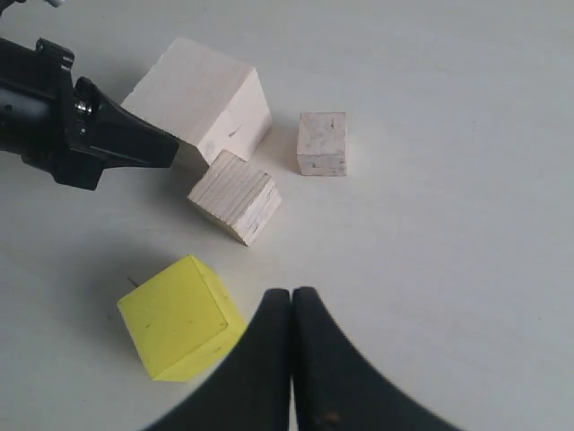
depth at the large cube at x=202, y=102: 13 inches
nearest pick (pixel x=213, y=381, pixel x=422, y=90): Pixel x=213, y=381
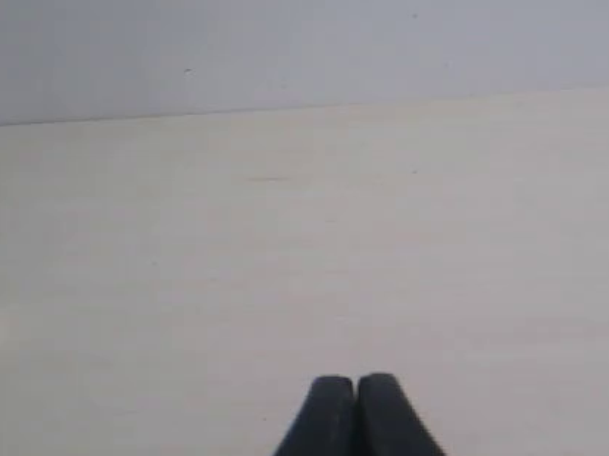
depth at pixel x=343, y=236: 19 inches
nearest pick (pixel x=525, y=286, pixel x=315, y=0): Pixel x=525, y=286
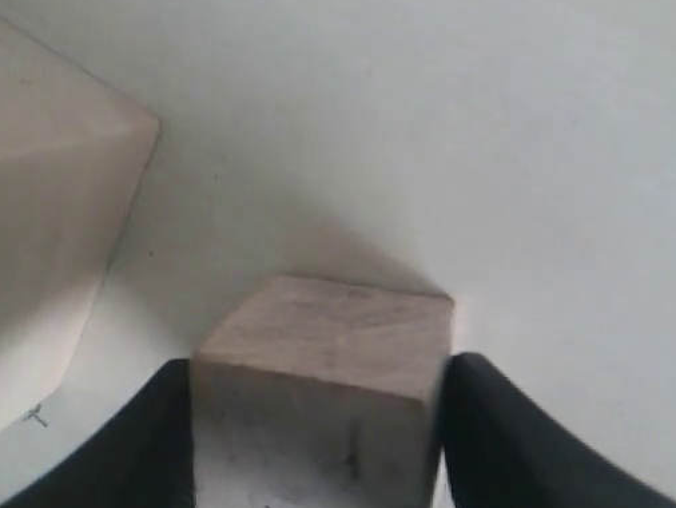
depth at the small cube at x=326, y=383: 4 inches
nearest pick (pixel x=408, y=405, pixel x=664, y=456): Pixel x=408, y=405
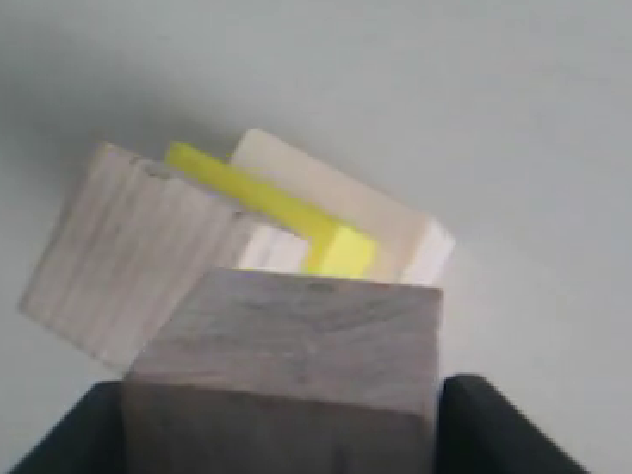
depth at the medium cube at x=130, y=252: 8 inches
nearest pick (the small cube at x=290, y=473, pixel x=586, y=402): The small cube at x=290, y=473
